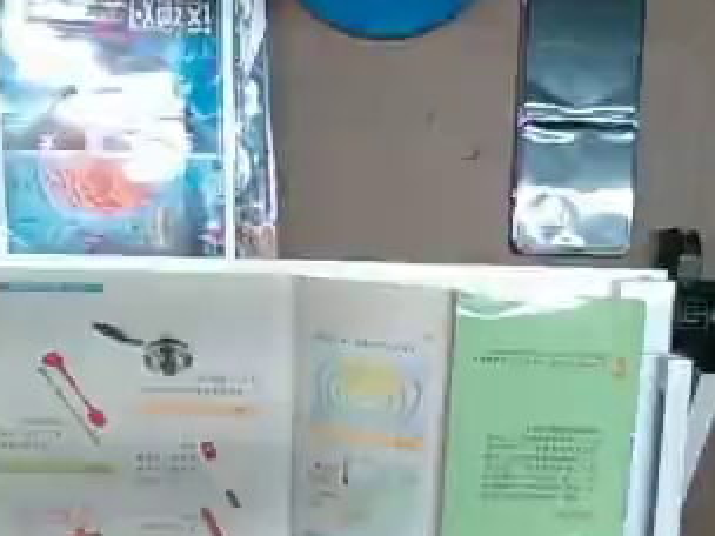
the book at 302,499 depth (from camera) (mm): 453
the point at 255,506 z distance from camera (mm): 466
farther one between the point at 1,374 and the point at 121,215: point at 121,215
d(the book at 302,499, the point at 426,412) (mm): 86
